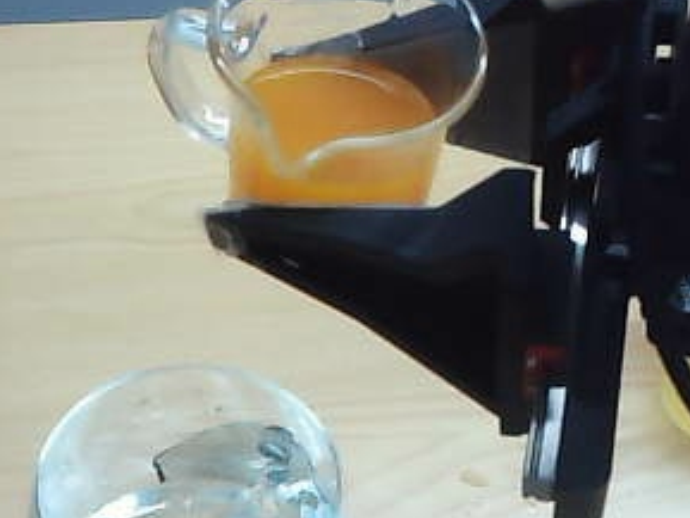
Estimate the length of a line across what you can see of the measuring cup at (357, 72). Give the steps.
True size ≈ 7.8 cm
Edges: (153, 72), (483, 72)
Size in pixels = 483 - 153 = 330 px
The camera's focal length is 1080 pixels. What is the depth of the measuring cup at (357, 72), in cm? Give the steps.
Distance = focal length × true size / size in pixels = 1080 × 7.8 / 330 = 25.5 cm
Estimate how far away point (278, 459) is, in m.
0.256
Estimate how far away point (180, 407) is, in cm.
25.3
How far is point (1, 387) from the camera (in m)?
0.495
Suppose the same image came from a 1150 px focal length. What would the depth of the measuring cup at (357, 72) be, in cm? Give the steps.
Distance = focal length × true size / size in pixels = 1150 × 7.8 / 330 = 27.2 cm
